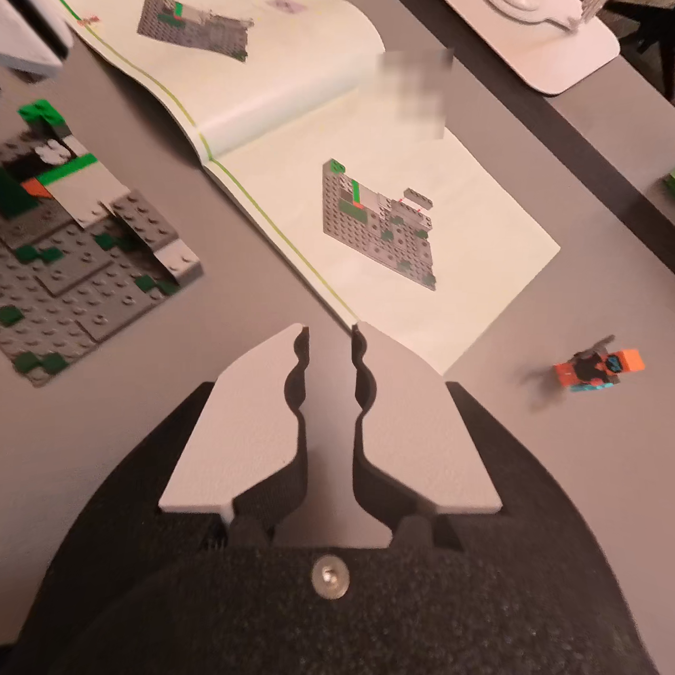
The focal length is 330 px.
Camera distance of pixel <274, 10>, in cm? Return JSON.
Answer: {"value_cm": 24.9}
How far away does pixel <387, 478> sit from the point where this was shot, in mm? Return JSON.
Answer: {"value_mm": 67}
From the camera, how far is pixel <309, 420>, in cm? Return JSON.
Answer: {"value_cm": 17.7}
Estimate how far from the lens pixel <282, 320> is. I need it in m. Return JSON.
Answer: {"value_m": 0.191}
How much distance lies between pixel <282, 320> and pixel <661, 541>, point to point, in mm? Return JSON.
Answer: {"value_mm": 271}
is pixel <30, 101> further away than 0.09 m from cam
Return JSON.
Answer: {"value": true}
